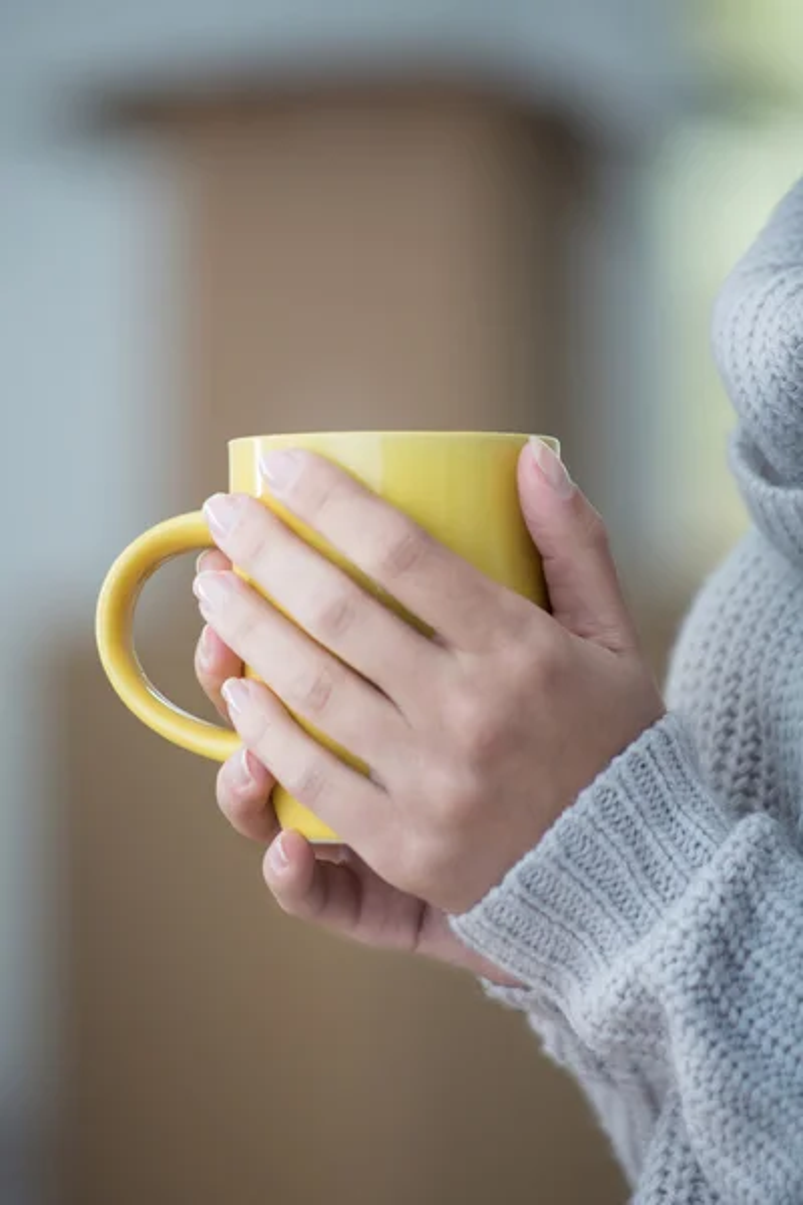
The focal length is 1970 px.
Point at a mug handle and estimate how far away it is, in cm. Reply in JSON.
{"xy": [123, 637], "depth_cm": 58.4}
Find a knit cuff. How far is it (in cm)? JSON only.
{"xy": [601, 870], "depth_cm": 55.2}
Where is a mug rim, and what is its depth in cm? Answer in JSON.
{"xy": [394, 434], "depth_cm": 53.2}
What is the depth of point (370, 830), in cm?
54.7
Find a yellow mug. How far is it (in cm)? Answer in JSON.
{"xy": [394, 472], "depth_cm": 53.7}
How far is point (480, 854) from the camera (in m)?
0.545
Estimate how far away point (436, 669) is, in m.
0.535
